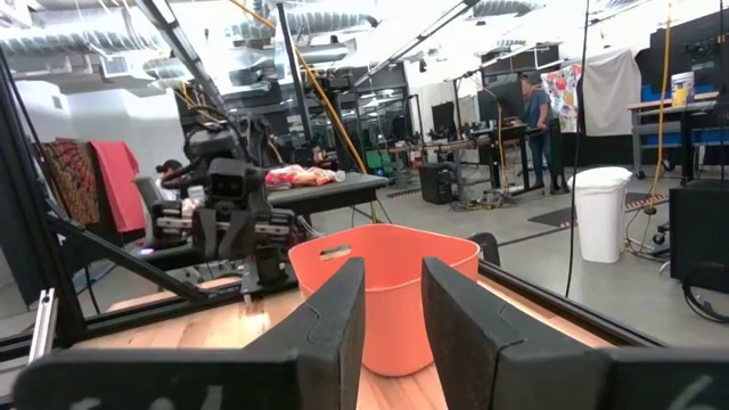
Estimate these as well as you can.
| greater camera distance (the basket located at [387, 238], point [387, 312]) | the basket located at [387, 238] |
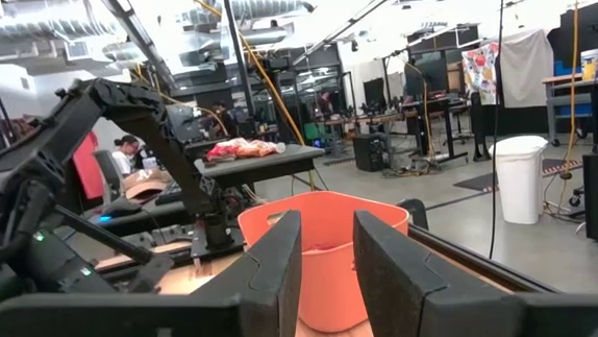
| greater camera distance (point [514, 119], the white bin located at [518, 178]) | point [514, 119] |
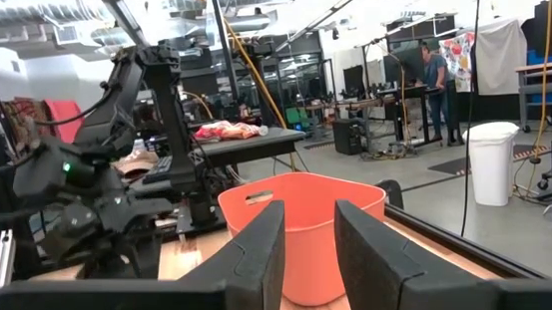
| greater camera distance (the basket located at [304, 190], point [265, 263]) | the basket located at [304, 190] |
